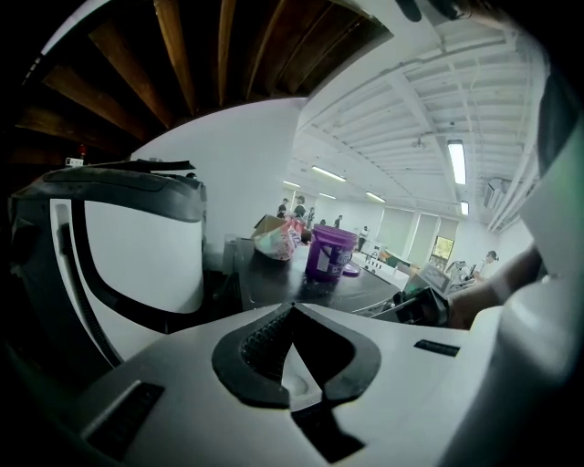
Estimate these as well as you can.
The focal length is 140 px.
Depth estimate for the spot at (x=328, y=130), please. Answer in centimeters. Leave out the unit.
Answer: 209.7
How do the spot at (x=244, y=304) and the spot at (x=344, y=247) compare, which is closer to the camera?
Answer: spot at (x=244, y=304)
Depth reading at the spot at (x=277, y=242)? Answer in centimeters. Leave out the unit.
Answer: 50.5
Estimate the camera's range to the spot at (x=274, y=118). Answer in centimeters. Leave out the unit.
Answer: 131.4
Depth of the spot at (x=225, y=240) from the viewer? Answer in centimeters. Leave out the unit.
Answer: 111.6
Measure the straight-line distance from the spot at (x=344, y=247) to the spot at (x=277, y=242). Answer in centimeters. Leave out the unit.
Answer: 23.4
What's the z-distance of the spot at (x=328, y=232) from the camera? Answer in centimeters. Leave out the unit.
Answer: 42.1
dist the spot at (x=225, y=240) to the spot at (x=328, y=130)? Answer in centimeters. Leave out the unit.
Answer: 250.3
